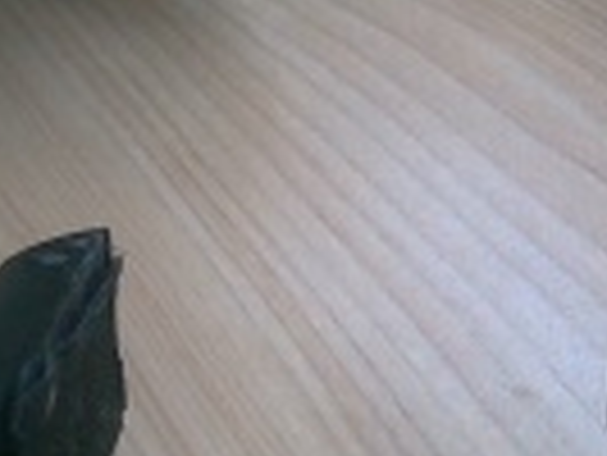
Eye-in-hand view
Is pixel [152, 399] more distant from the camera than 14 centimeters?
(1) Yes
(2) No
(1) Yes
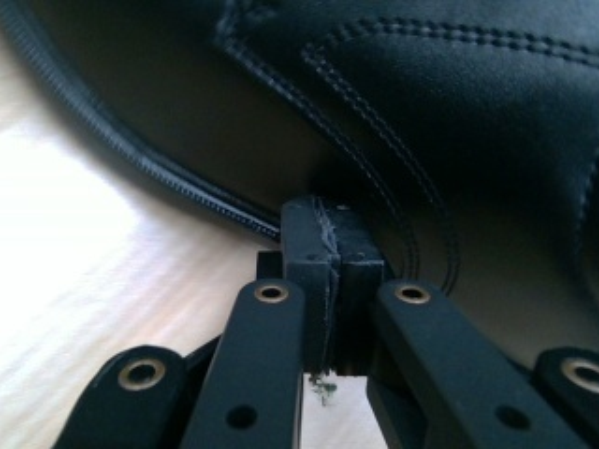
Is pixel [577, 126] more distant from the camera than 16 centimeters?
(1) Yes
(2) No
(2) No
